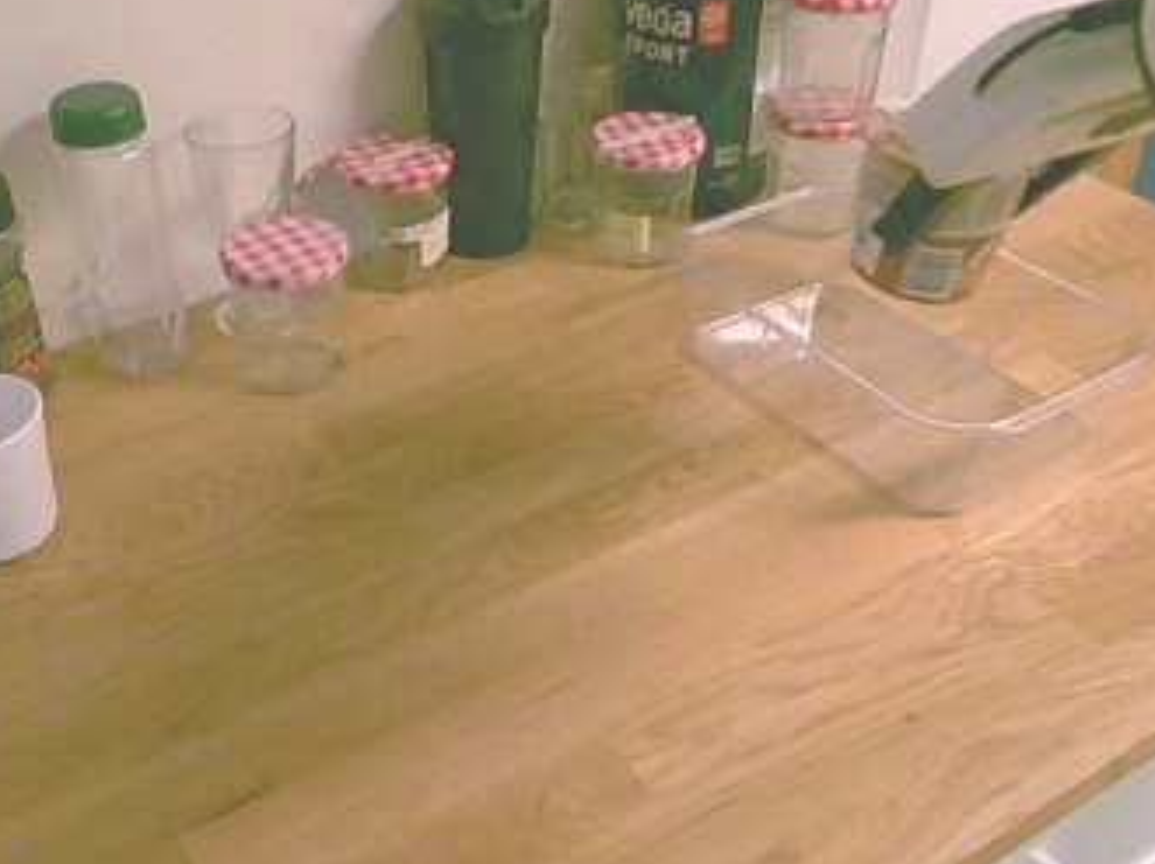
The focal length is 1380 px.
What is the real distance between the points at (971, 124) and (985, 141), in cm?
0.9
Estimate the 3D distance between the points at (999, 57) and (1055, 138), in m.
0.071
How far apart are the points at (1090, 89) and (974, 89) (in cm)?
4.2
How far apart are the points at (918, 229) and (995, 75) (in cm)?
14.4
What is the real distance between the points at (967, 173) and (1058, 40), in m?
0.069
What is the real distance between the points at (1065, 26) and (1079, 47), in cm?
2.2
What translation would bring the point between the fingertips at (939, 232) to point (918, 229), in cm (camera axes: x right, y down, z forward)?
-2.7, 0.5, -4.2
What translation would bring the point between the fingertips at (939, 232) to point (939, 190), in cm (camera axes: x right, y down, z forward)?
-2.6, -0.9, -6.6
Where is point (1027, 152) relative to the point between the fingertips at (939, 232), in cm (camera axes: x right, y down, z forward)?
-1.4, -1.4, -12.9
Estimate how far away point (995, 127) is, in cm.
54.4
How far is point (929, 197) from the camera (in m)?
0.652
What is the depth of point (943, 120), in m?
0.562
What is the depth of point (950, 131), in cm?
56.1
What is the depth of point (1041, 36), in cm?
51.3
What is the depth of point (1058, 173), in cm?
67.1
